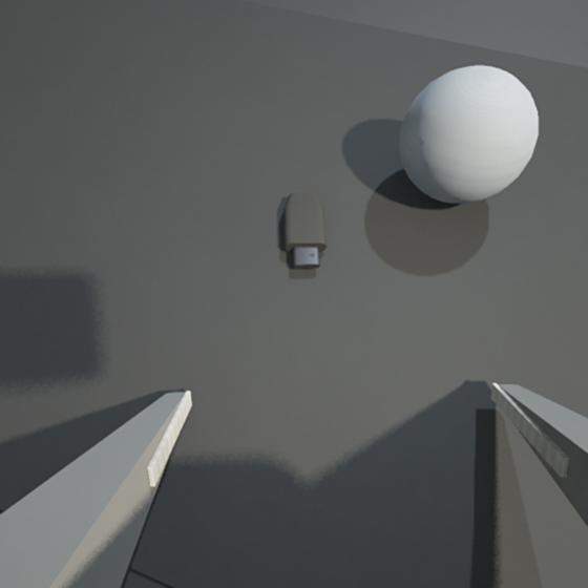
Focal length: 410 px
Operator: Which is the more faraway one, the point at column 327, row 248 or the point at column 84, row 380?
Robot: It's the point at column 327, row 248.
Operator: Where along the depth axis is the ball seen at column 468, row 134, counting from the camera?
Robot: About 11.2 cm from the camera.
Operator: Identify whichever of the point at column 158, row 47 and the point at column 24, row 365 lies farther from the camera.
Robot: Farther: the point at column 158, row 47
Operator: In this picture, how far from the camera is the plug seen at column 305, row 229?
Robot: Looks like 12.9 cm.
